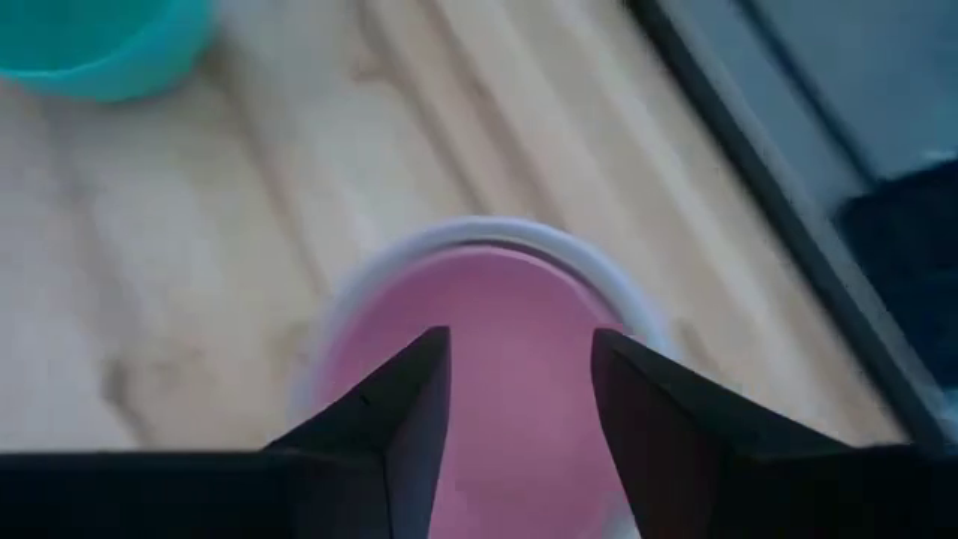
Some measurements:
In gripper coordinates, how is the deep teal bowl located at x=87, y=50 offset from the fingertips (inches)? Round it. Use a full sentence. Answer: Travel 11 in to the left, 3 in up and 10 in forward.
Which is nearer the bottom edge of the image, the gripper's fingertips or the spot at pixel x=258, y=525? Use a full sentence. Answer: The spot at pixel x=258, y=525 is nearer the bottom of the image than the gripper's fingertips.
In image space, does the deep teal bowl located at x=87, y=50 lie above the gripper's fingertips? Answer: Yes.
